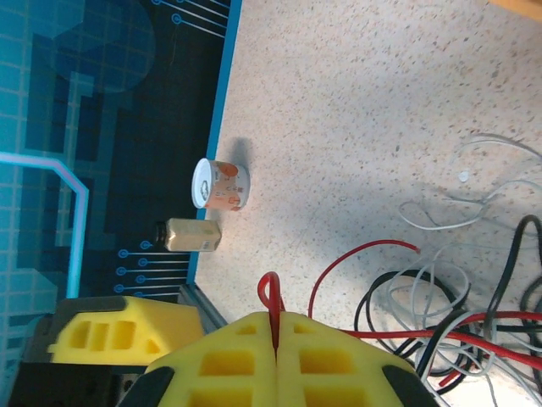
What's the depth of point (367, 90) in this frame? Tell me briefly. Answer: About 31.9 cm.
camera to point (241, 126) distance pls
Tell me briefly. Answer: Depth: 53.7 cm.
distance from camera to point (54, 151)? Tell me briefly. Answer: 54.2 cm or so.
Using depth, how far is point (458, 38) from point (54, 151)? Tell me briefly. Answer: They're about 58.1 cm apart.
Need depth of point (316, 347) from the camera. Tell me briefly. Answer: 7.1 cm or so.
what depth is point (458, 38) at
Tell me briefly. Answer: Point (458, 38) sits about 24.7 cm away.
